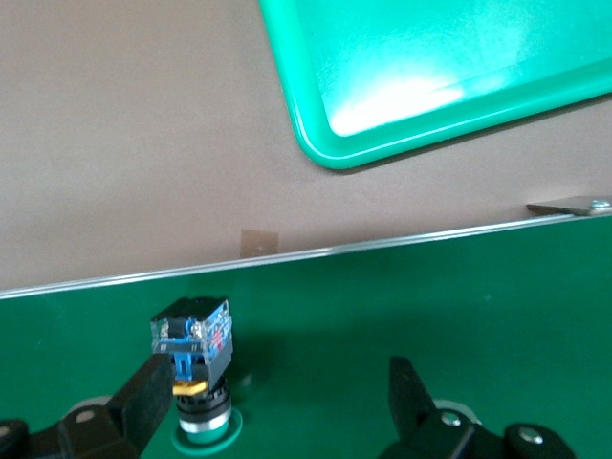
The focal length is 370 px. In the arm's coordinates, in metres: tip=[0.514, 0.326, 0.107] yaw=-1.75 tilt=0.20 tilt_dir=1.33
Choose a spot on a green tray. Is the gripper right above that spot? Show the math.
Green tray: pixel (385, 78)
Spot straight below the gripper: (303, 329)
Offset right in the image: about 0.045 m
Offset up in the image: about 0.152 m
Image right, in the arm's axes = (cos(yaw), sin(yaw)) = (cos(-1.75), sin(-1.75)) = (-0.178, -0.984)
Image up, in the arm's axes = (-sin(yaw), cos(yaw)) = (0.984, -0.178)
Move = offset right * image right + offset up * image up = 0.045 * (-0.178, -0.984) + 0.152 * (0.984, -0.178) = (0.142, -0.071) m
Target = tip + move = (0.514, 0.326) + (0.142, -0.071) = (0.656, 0.255) m
Length of the move = sqrt(0.142^2 + (-0.071)^2) = 0.159 m
Lined up (within 0.02 m)? 0.159 >= 0.02, so no
